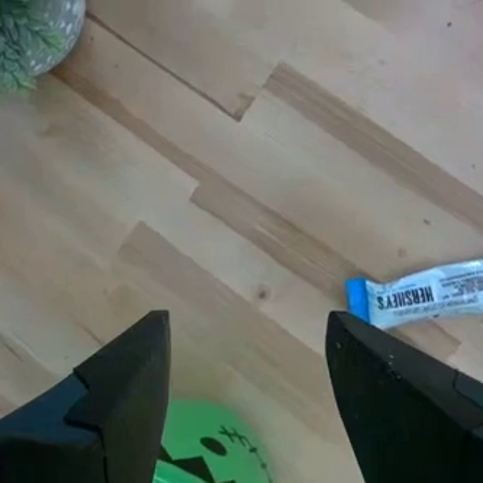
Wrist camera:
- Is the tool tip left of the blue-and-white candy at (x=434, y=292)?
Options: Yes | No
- Yes
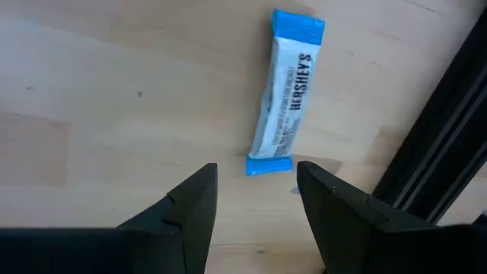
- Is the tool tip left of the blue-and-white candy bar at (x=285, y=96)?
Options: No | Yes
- Yes
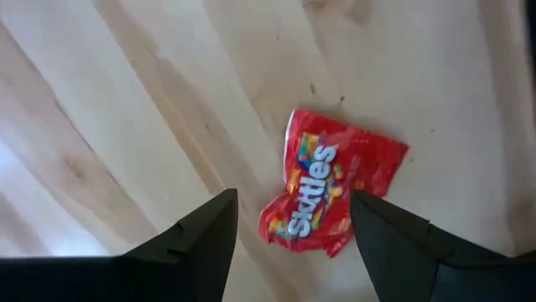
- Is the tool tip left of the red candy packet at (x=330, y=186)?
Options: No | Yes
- Yes
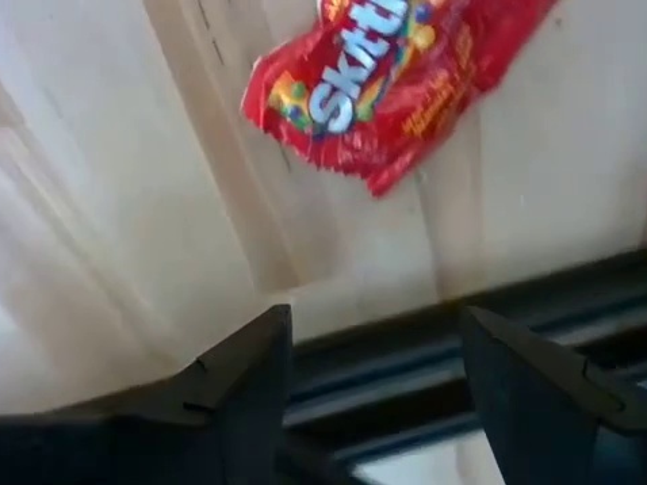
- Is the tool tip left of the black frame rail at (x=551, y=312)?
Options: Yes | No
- Yes
